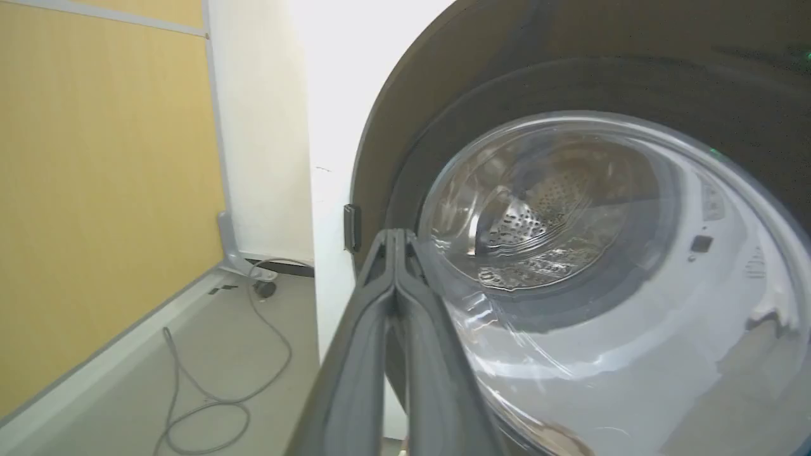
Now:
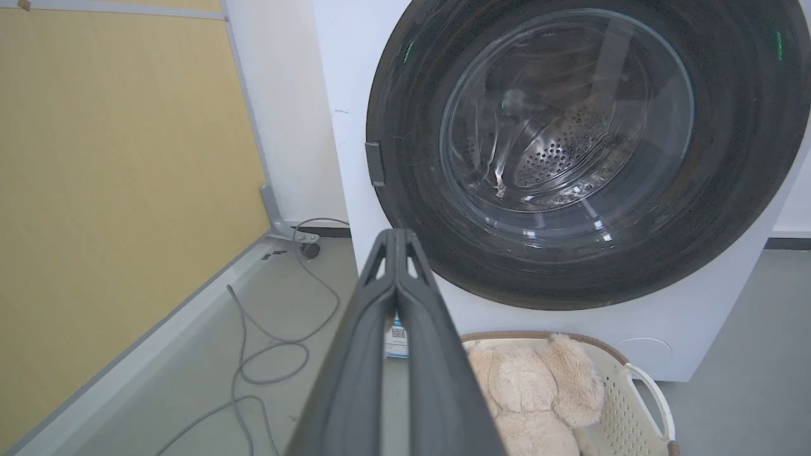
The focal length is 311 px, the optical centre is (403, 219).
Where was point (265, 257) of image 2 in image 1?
[212, 291]
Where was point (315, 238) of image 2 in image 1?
[273, 276]
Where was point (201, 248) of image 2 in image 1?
[138, 281]
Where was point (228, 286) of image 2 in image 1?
[164, 328]
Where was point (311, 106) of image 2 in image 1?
[286, 138]
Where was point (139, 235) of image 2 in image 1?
[64, 265]
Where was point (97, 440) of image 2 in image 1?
out of view
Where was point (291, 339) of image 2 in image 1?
[231, 398]
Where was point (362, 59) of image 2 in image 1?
[352, 120]
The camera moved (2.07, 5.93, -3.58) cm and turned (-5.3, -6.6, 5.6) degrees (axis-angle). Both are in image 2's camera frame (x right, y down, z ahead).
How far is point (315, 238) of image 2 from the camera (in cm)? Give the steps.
Match in image 1: (273, 276)
Lens distortion: small
Corrected for the turn = (273, 276) rotated by (5.3, 6.6, -5.6) degrees = (319, 255)
Shift in y = 255 - 238 = 17 px
Pixels from centre = 255 - 219 = 36 px
Depth = (focal length * move down - pixels from centre * move ahead) / shift = (311 * 5.93 - 36 * (-3.58)) / 17 = (1844.23 - (-128.88)) / 17 = 1973.11 / 17 = 116.1 cm
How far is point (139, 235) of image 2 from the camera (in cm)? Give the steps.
Match in image 1: (64, 265)
Lens distortion: too large to triangulate
Depth ~ 71.1 cm
